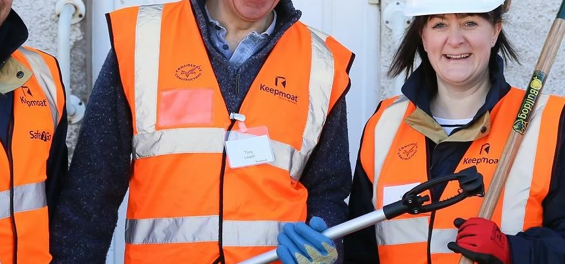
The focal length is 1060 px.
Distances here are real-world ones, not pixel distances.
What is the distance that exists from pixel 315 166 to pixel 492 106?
0.56m

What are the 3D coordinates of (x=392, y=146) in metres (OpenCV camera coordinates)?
(0.34, 0.05, 3.27)

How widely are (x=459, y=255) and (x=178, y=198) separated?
2.70ft

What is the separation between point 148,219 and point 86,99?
1.58 meters

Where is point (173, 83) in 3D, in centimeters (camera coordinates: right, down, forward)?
(-32, -14, 310)

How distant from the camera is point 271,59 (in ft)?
10.4

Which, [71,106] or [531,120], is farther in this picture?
[71,106]

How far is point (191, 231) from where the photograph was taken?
3.05 metres

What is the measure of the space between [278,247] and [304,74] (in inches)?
21.6

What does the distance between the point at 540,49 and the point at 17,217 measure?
2.48 metres

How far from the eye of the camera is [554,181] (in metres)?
3.06

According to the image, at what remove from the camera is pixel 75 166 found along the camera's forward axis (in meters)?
3.14

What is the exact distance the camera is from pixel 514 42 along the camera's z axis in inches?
178

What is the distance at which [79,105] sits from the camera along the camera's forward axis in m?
4.38

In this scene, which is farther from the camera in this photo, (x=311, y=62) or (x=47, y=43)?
(x=47, y=43)

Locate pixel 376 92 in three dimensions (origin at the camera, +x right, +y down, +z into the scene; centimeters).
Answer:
(40, -17, 453)

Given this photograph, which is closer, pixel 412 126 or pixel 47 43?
pixel 412 126

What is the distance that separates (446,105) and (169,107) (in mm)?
853

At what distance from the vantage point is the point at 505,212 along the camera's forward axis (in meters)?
3.08

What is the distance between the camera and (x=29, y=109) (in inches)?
119

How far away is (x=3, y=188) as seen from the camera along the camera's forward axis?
9.59 ft
